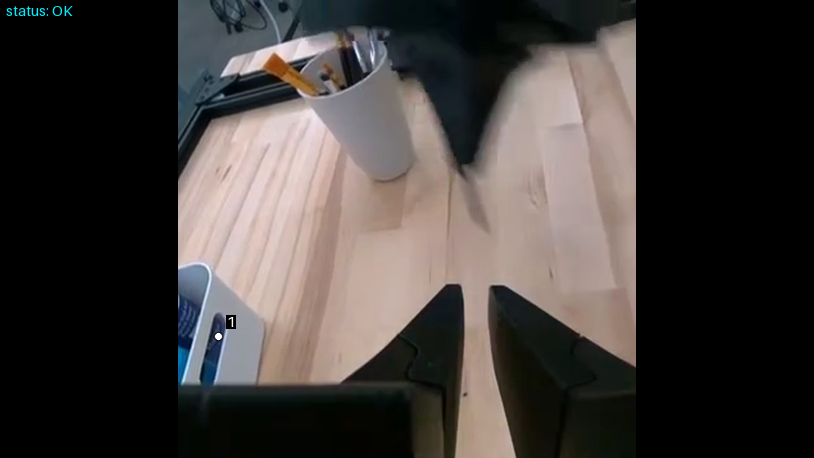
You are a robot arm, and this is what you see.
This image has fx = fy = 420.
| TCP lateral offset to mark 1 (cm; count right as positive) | -17.6 |
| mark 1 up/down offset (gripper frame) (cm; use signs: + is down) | 12.2 |
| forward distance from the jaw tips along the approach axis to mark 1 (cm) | 16.7 |
